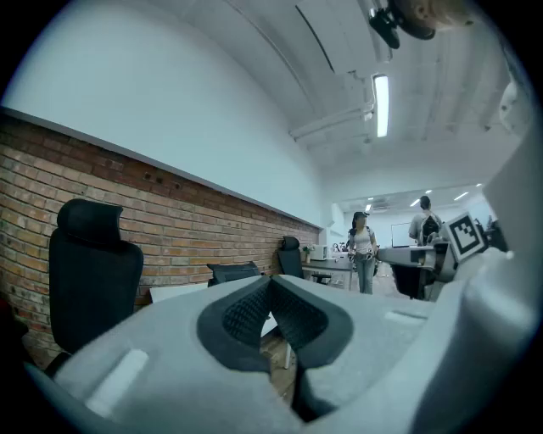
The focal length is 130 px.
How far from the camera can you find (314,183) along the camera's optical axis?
2.612 m

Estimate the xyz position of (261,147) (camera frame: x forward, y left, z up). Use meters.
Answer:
(1.222, 0.097, 0.703)

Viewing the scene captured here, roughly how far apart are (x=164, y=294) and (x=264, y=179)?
1168 millimetres

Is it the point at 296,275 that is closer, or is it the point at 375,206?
the point at 296,275

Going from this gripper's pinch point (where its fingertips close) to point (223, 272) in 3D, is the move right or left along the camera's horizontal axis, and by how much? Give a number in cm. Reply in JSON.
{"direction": "left", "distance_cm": 23.7}

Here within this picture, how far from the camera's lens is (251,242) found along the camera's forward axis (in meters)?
1.198

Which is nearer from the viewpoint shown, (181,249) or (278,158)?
(181,249)

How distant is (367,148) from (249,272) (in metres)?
3.626

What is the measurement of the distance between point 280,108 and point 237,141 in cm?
146.4

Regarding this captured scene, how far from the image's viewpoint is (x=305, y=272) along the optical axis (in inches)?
82.61

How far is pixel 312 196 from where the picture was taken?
241.7cm

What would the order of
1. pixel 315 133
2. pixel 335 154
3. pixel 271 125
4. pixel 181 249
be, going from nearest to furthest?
pixel 181 249 → pixel 271 125 → pixel 315 133 → pixel 335 154

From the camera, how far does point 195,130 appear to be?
0.655 metres

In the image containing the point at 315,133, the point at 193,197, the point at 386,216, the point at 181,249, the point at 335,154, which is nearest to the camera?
the point at 181,249

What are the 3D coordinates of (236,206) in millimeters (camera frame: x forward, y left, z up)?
(1085, 302, 77)

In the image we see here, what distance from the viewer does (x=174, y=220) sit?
0.674 metres

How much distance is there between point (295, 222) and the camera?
2.011 metres

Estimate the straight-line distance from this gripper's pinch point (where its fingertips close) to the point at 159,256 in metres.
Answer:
0.816

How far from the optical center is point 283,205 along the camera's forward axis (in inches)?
57.83

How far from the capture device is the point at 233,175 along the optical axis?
91.0cm

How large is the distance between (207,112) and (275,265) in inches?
63.85

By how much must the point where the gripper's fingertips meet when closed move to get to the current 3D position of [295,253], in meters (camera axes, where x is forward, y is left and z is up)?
(1.536, -0.318, -0.462)

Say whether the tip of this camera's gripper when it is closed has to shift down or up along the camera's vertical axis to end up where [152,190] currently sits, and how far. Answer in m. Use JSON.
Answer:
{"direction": "up", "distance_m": 0.197}

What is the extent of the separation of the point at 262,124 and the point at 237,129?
0.468 m

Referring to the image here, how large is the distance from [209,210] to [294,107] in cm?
211.3

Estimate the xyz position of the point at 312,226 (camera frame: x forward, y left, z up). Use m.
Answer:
(2.696, -0.900, -0.250)

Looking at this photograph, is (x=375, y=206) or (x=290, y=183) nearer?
(x=290, y=183)
